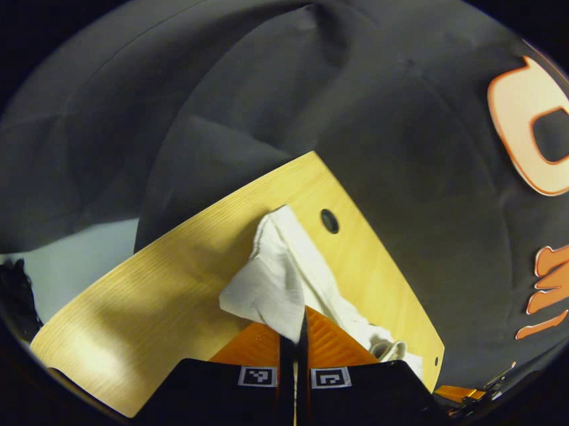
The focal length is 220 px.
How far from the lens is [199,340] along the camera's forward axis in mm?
164

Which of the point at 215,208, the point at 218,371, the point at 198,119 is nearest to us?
the point at 218,371

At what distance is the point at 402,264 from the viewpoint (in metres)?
0.500

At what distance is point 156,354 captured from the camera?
12.8 centimetres

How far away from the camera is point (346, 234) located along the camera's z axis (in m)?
0.425

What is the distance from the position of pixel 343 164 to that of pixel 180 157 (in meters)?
0.360

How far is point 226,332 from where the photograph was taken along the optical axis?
0.186 m

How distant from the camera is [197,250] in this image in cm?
21.7

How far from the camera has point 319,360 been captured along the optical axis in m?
0.075

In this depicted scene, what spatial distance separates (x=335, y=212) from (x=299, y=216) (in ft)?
0.389

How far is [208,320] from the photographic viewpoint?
18.2 centimetres

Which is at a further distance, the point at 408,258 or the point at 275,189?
the point at 408,258

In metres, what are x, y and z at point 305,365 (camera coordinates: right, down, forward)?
(0.008, 0.078, 0.073)

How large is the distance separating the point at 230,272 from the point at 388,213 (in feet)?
1.314

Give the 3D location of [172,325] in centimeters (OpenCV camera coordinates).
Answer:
(-10.9, 12.1, 15.7)

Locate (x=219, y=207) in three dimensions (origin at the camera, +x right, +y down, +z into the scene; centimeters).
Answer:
(-8.2, -0.8, 26.2)

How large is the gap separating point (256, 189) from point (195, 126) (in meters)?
0.212

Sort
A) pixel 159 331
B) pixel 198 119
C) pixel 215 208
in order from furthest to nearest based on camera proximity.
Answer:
1. pixel 198 119
2. pixel 215 208
3. pixel 159 331

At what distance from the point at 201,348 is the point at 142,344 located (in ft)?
0.202

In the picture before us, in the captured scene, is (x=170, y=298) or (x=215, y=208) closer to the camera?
(x=170, y=298)

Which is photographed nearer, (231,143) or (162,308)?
(162,308)

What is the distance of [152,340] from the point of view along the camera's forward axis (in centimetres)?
13.6

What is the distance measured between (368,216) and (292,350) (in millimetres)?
465
